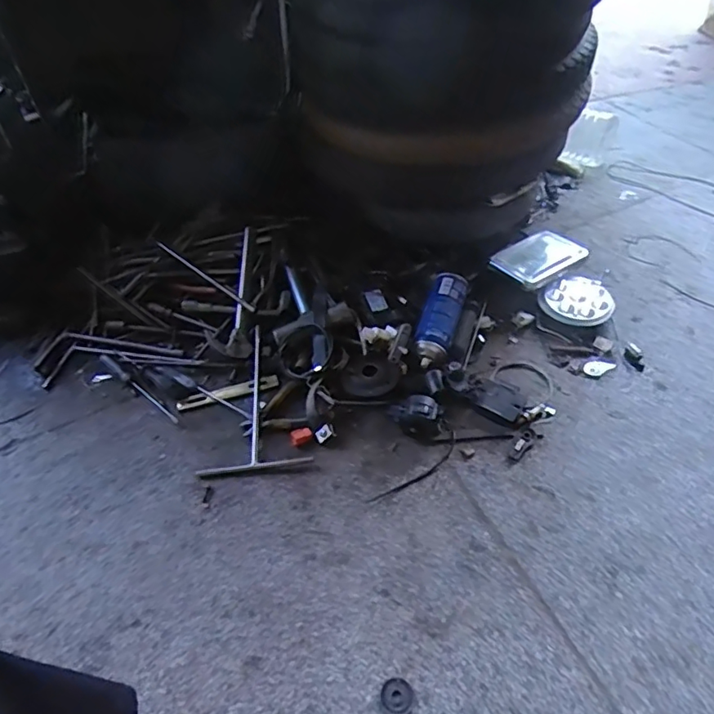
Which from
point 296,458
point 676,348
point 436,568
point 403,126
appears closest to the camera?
point 436,568

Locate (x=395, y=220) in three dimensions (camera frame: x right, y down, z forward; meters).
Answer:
(0.082, -0.288, 1.159)

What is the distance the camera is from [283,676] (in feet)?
2.211

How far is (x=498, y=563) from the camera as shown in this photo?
2.448ft

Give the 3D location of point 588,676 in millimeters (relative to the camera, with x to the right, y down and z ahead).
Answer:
(275, 379, 654)

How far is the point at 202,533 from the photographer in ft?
2.645

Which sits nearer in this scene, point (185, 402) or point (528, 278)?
point (185, 402)

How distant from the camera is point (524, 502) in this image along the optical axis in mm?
804

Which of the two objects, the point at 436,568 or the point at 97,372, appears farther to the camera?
the point at 97,372

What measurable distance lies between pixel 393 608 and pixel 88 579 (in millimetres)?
426

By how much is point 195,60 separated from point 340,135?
12.46 inches

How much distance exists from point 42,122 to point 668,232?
4.429 ft

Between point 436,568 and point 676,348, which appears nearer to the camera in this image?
point 436,568

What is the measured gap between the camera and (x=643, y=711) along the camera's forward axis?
0.627 meters

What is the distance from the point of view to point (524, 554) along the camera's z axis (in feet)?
2.466

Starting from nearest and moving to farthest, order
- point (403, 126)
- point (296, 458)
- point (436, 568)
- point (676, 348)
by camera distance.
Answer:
point (436, 568) < point (296, 458) < point (676, 348) < point (403, 126)

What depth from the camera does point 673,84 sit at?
5.596 ft

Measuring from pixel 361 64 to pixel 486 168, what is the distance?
1.020 ft

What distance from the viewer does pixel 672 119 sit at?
1543 millimetres

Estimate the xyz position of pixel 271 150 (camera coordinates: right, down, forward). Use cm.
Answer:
(-18.2, -43.9, 117.4)

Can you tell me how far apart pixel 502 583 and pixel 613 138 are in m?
1.212

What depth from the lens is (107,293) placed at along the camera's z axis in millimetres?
1070

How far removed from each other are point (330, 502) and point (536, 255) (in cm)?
64.2
